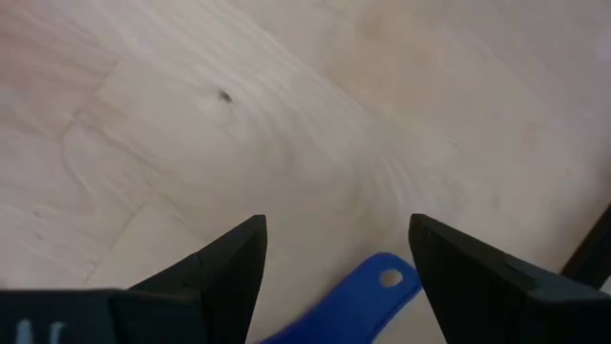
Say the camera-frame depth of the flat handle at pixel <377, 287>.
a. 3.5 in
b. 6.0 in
b
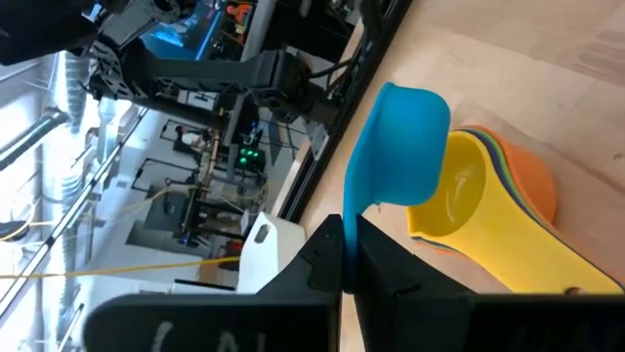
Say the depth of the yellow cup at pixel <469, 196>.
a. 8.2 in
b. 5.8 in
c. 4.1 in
a
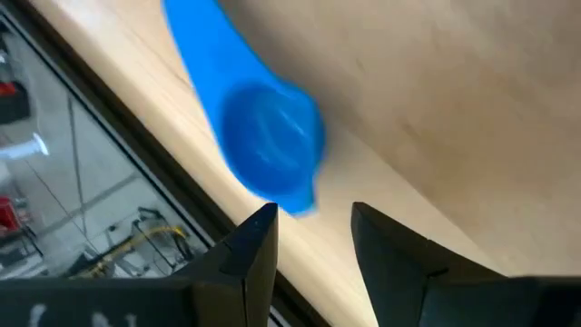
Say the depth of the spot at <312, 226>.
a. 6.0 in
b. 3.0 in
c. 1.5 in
a
